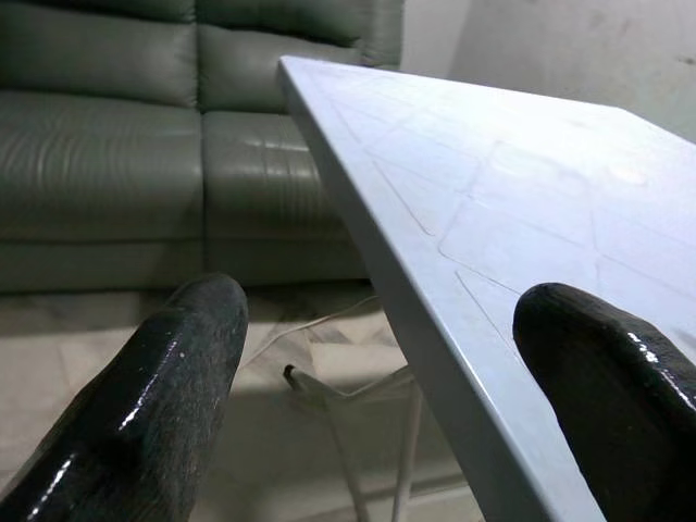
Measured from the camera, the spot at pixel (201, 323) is 3.0 in away.
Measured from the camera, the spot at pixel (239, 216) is 38.6 in away.
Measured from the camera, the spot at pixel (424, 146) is 19.0 in away.
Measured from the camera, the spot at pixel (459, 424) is 8.3 in away.
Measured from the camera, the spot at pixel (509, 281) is 11.2 in away.
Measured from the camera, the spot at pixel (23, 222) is 33.6 in away.
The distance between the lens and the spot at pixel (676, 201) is 19.9 in.
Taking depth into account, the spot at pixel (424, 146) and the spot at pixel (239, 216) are 23.5 in apart.
